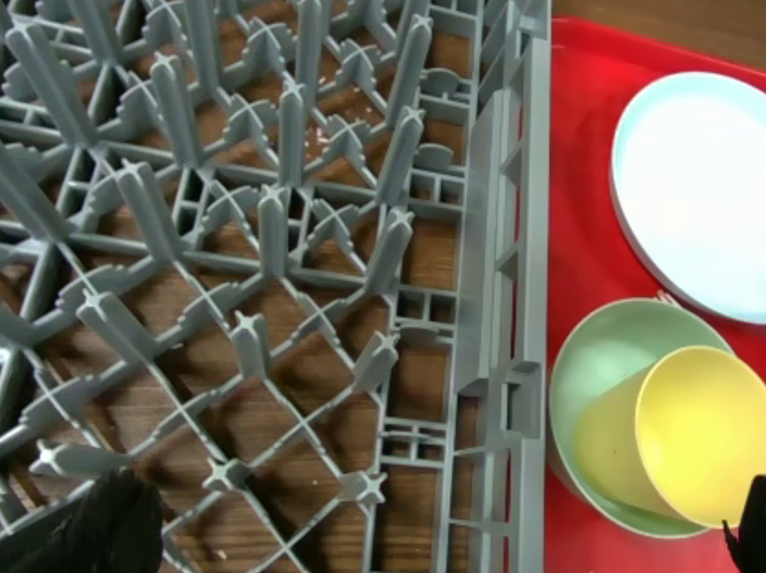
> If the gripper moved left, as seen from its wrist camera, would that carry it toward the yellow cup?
no
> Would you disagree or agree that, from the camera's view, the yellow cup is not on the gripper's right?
disagree
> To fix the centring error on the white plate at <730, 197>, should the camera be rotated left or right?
right
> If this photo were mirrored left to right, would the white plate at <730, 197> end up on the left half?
yes
